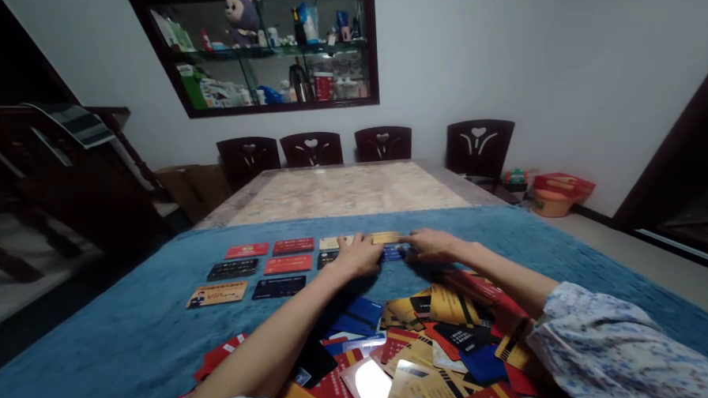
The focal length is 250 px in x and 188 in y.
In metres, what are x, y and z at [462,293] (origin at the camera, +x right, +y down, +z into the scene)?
(0.166, 0.192, 0.358)

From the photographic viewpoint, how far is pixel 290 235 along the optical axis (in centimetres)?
60.4

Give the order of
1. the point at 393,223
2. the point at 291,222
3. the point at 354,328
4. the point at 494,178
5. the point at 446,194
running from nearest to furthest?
1. the point at 354,328
2. the point at 393,223
3. the point at 291,222
4. the point at 446,194
5. the point at 494,178

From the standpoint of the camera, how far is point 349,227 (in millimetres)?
622

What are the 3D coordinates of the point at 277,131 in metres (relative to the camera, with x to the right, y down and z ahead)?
(-0.555, -0.642, 1.889)

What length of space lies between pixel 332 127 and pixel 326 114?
138 millimetres

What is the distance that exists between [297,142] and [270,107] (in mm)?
356

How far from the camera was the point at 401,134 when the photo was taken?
1.847 meters

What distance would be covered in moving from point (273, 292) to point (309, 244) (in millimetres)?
155

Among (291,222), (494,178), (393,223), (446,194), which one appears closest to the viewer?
(393,223)

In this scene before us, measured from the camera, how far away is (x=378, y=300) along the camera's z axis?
36.5cm

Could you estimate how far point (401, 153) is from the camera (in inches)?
72.51

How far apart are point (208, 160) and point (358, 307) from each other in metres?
2.145

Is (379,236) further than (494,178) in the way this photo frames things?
No

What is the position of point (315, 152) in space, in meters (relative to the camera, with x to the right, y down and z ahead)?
(-0.269, -0.436, 1.822)

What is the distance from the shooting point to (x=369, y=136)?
1.832 metres

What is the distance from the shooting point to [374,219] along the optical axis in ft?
2.137

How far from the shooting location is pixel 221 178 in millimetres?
2092

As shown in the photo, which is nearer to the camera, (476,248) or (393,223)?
(476,248)

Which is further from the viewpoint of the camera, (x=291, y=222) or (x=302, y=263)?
(x=291, y=222)

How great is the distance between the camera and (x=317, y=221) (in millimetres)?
681

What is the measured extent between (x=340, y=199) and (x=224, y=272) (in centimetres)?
46.3

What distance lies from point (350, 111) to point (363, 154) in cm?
41.6
